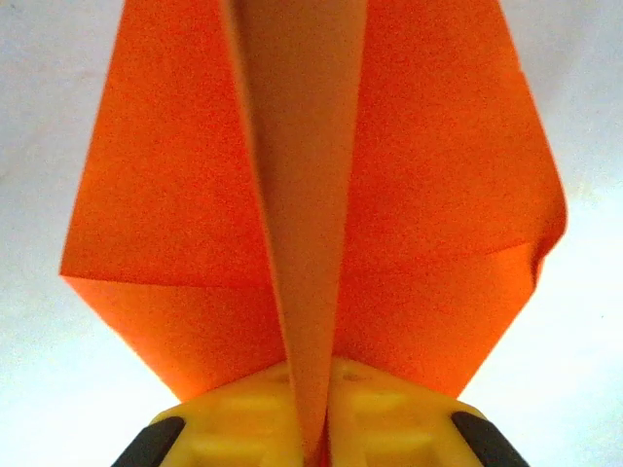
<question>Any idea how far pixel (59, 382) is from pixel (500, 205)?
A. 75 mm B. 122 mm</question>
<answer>B</answer>
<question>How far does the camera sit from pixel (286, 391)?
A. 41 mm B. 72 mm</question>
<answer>B</answer>
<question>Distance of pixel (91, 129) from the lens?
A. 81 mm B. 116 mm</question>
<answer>A</answer>
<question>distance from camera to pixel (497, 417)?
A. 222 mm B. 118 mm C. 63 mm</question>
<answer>B</answer>
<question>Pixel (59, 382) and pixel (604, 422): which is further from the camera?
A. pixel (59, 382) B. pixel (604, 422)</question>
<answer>B</answer>
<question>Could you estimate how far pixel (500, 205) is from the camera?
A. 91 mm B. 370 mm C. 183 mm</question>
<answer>A</answer>
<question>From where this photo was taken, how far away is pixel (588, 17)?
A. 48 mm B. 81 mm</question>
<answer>B</answer>
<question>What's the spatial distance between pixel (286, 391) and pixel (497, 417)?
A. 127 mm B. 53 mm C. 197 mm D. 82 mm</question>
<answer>D</answer>
